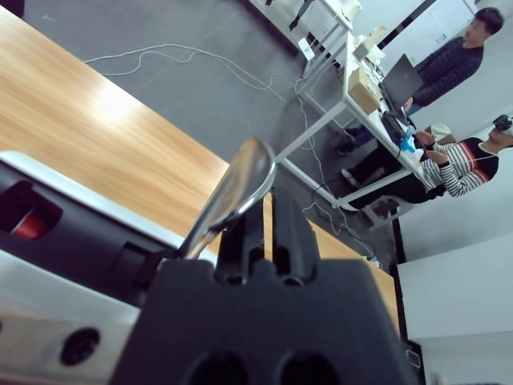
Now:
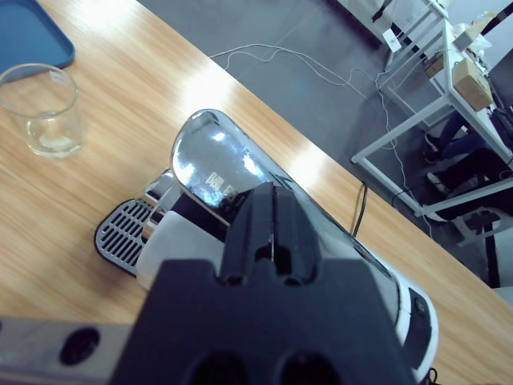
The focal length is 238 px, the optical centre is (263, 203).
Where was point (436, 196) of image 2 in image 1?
[348, 188]
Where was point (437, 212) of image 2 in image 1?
[349, 202]
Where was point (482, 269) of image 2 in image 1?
[391, 248]
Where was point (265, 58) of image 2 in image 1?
[182, 59]
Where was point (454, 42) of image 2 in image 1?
[353, 53]
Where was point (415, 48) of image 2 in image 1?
[328, 56]
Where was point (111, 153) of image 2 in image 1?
out of view
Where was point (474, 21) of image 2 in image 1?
[372, 33]
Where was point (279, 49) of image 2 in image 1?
[197, 51]
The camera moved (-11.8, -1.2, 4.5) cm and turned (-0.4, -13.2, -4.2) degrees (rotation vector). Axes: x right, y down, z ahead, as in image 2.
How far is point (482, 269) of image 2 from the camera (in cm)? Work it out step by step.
In image 1: (391, 248)
Lens distortion: too large to triangulate
Estimated depth: about 205.1 cm
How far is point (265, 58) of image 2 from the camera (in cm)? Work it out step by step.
In image 1: (182, 59)
Lens distortion: small
With the camera's turn undone = (182, 59) rotated by (0.4, 13.2, 4.2) degrees = (250, 60)
Disparity in x = 250 - 265 = -15 px
Pixels from centre = 250 - 263 = -13 px
Depth = (focal length * move right - pixels from centre * move ahead) / disparity = (238 * (-11.8) - (-13) * 4.5) / (-15) = (-2808.4 - (-58.5)) / (-15) = -2749.9 / (-15) = 183.3 cm
